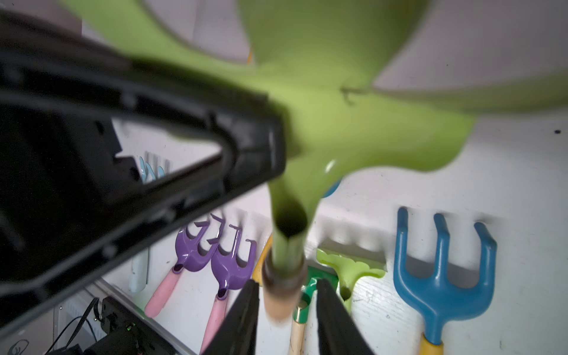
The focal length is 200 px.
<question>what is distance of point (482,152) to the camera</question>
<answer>About 17.7 centimeters</answer>
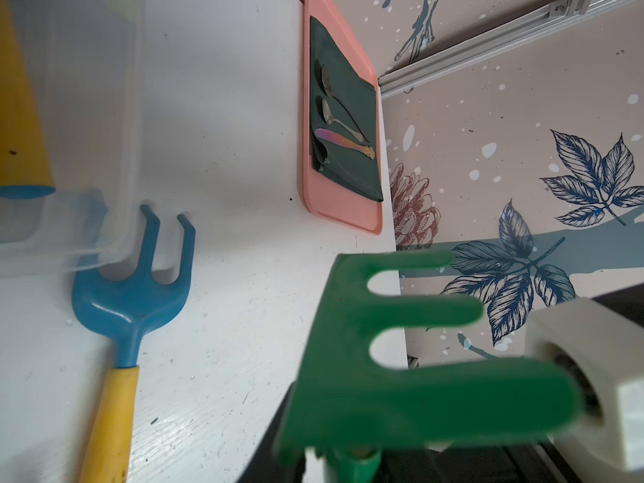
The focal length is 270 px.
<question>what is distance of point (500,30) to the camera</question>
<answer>About 56.8 centimeters</answer>
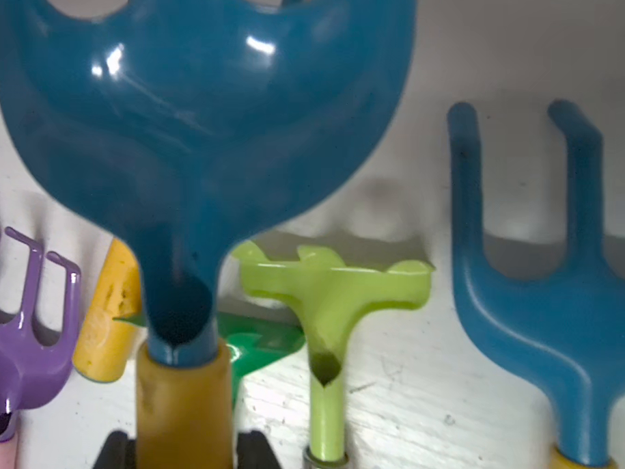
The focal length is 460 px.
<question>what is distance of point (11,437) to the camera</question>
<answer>About 22.0 centimeters</answer>
